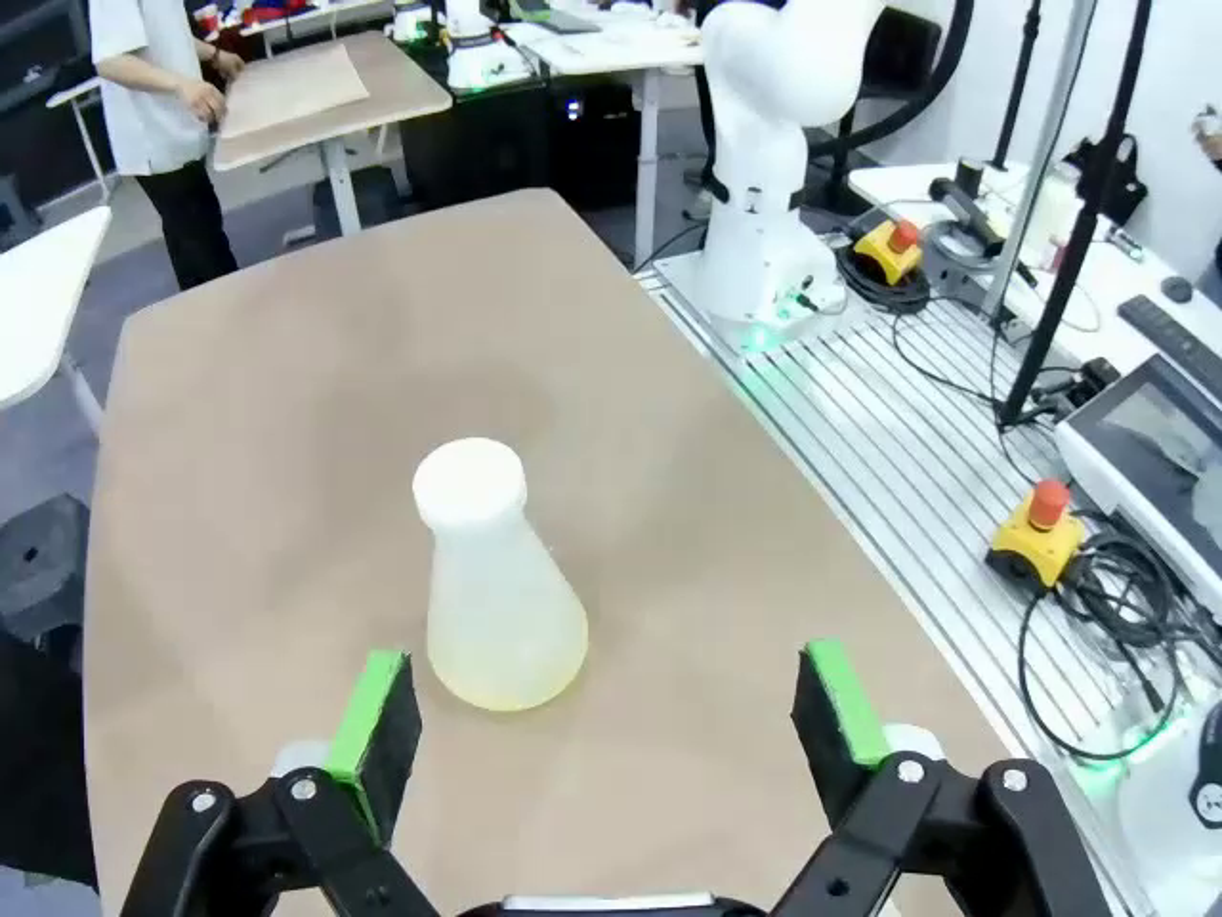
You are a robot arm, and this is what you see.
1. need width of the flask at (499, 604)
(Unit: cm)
6.9 centimetres
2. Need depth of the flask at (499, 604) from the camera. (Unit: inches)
13.5 inches
